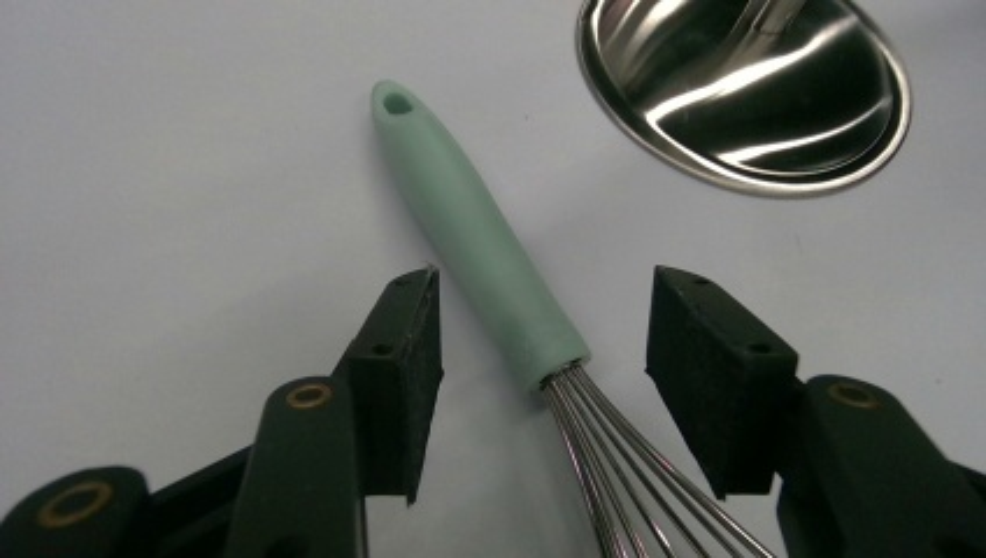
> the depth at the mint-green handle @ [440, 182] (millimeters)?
About 161 millimeters from the camera.
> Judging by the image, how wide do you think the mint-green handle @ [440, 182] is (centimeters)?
I'd put it at 2.3 centimeters.
